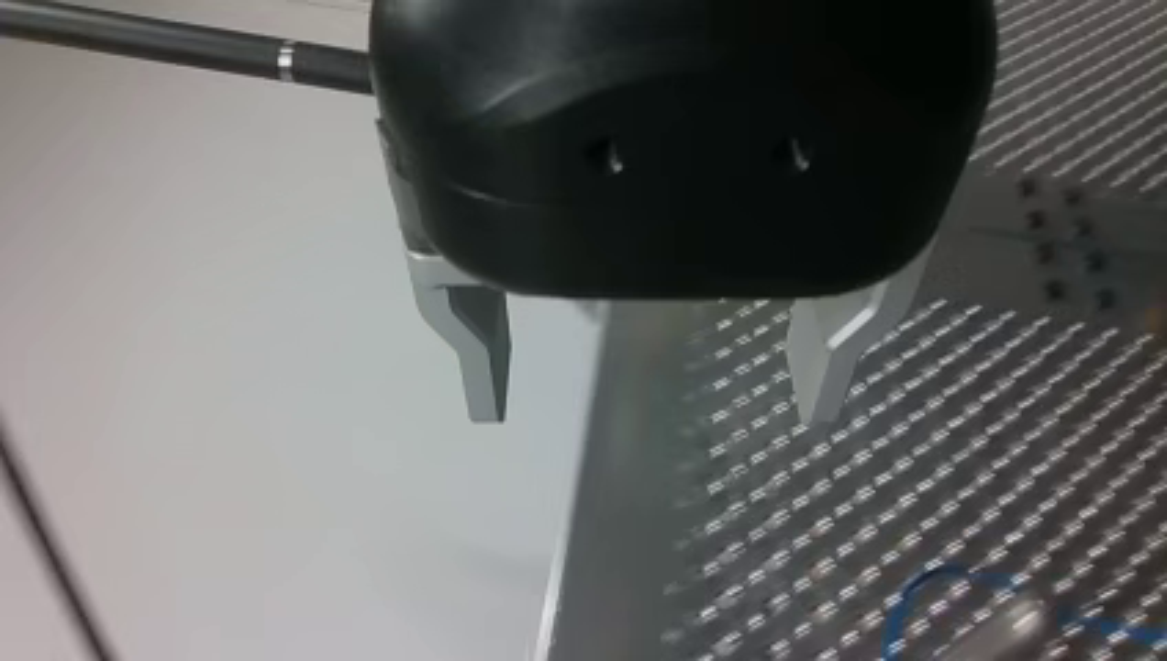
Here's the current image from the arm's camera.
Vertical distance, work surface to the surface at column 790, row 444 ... 0.0 centimetres.
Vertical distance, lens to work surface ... 33.9 centimetres.
